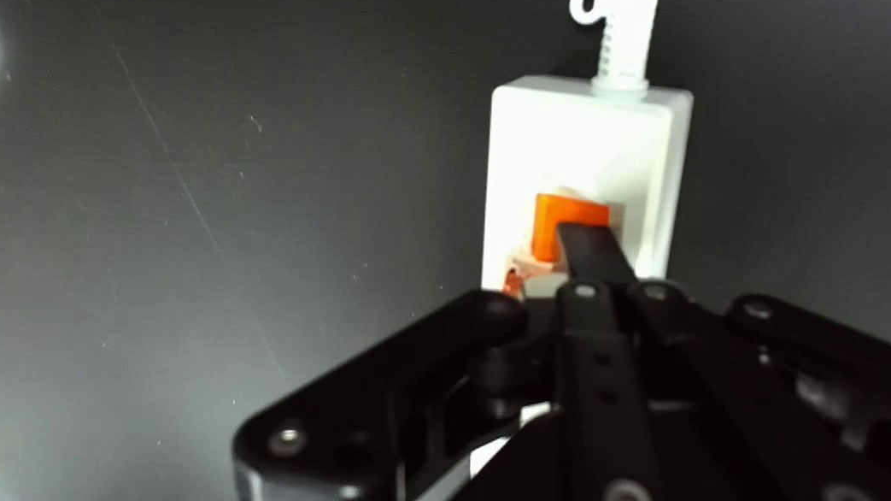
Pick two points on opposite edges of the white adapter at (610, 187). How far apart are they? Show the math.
Real span: about 5.2 cm
Endpoints: (487, 180), (678, 192)
Span in the image = sqrt((678 - 487)^2 + (192 - 180)^2) = 191 px
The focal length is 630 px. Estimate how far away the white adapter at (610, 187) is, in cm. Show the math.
Depth = focal length * real span / span in the image = 630 * 5.2 / 191 = 17.2 cm
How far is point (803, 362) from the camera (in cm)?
11.0
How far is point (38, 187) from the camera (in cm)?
35.9
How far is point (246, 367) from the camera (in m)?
0.316
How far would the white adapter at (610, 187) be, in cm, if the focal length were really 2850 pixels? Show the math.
Depth = focal length * real span / span in the image = 2850 * 5.2 / 191 = 77.6 cm
